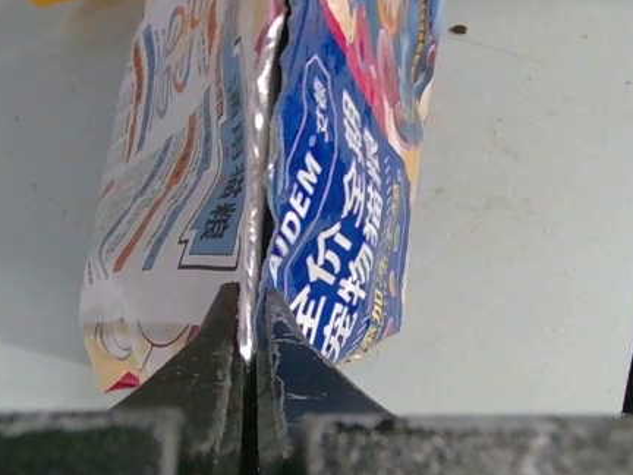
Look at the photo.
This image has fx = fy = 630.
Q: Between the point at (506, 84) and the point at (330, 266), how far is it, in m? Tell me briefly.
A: Looks like 0.315 meters.
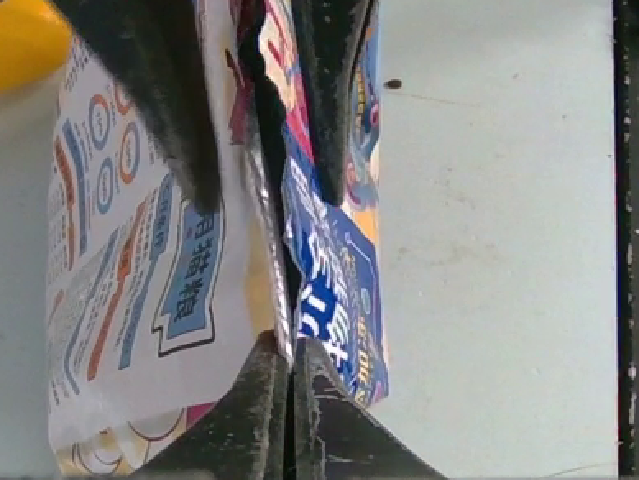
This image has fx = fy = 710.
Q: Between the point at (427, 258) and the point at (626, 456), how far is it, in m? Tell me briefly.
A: Looks like 0.170 meters.
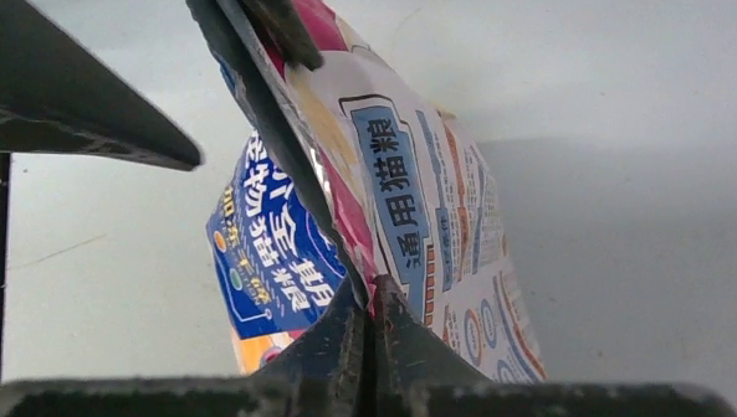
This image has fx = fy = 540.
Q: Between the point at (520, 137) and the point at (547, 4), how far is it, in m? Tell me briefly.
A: Looks like 0.123 meters.
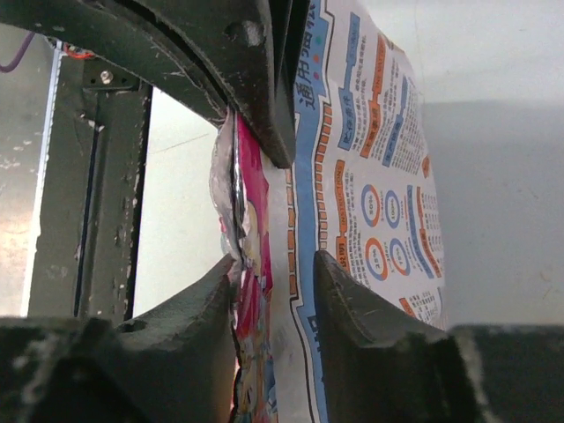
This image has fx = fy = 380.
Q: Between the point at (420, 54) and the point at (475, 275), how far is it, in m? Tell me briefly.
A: Looks like 0.242 meters.
